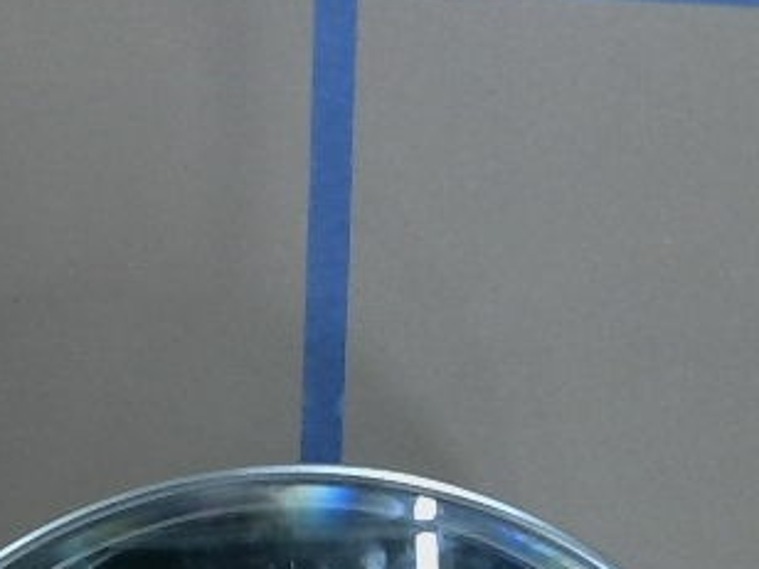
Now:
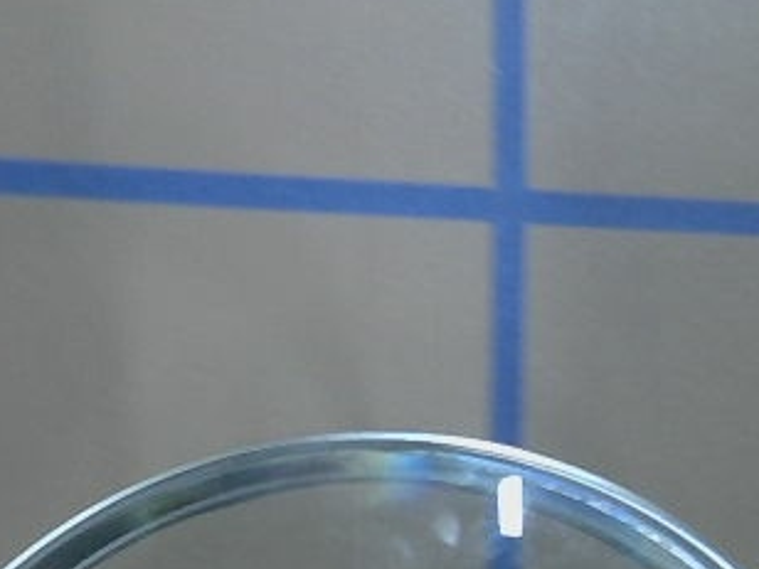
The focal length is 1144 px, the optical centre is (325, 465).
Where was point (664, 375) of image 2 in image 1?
[535, 178]
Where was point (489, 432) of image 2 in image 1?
[313, 249]
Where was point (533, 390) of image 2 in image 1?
[362, 195]
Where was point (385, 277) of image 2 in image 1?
[179, 52]
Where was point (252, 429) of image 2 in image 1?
[14, 245]
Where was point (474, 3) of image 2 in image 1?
out of view
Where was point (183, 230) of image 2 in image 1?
out of view
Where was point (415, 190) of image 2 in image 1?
out of view
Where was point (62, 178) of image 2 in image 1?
out of view
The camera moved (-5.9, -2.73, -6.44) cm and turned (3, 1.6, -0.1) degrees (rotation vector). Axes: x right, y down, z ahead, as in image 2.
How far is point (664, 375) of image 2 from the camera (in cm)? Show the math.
Same point in image 1: (535, 178)
Lens distortion: small
Corrected for the turn = (535, 178) rotated by (-3, -1.6, 0.1) degrees = (500, 242)
Parallax in x = 500 − 664 = -164 px
Pixels from centre = 500 − 325 = 175 px
Depth = (focal length × move right − pixels from centre × move ahead) ÷ parallax = (1144 × (-5.9) − 175 × (-6.44)) ÷ (-164) = (-6749.6 − (-1127)) ÷ (-164) = -5622.6 ÷ (-164) = 34.3 cm
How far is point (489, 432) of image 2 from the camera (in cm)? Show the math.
Same point in image 1: (313, 249)
Lens distortion: small
Corrected for the turn = (313, 249) rotated by (-3, -1.6, 0.1) degrees = (282, 310)
Parallax in x = 282 − 489 = -207 px
Pixels from centre = 282 − 325 = -43 px
Depth = (focal length × move right − pixels from centre × move ahead) ÷ parallax = (1144 × (-5.9) − (-43) × (-6.44)) ÷ (-207) = (-6749.6 − 276.92) ÷ (-207) = -7026.52 ÷ (-207) = 33.9 cm
